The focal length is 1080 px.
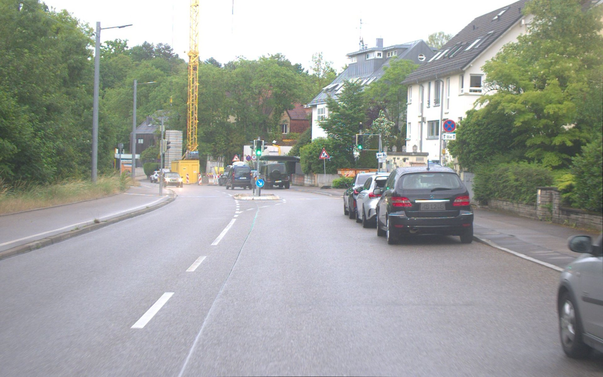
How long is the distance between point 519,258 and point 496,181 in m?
17.7

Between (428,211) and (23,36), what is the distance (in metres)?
40.5

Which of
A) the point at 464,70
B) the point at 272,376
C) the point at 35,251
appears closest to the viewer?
the point at 272,376

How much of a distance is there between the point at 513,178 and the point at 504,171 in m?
1.86

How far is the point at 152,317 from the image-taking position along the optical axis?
451 inches

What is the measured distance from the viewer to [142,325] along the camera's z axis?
10.9 m

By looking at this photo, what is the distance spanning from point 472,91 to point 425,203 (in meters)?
49.1

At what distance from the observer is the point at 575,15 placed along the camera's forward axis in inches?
1459

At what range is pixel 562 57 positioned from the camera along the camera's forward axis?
119 feet

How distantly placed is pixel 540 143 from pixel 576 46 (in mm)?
4408

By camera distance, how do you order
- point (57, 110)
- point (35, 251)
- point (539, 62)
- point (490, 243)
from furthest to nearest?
1. point (57, 110)
2. point (539, 62)
3. point (490, 243)
4. point (35, 251)

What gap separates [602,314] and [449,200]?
13787 mm

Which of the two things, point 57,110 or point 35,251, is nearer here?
point 35,251

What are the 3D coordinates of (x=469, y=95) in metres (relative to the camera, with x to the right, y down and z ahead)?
(11.13, -5.84, 70.49)

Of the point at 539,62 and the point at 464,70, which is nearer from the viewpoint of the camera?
the point at 539,62

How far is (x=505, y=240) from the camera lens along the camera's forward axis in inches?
872

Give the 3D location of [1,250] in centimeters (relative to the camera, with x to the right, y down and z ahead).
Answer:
(-548, 120, 1981)

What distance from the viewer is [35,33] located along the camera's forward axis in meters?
57.7

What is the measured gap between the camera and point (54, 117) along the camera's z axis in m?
46.9

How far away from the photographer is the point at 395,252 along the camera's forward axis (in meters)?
20.3

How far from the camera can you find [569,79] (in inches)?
1415

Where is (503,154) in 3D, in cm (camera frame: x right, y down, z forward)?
(721, -107, 3808)

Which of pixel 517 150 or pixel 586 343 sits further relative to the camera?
pixel 517 150
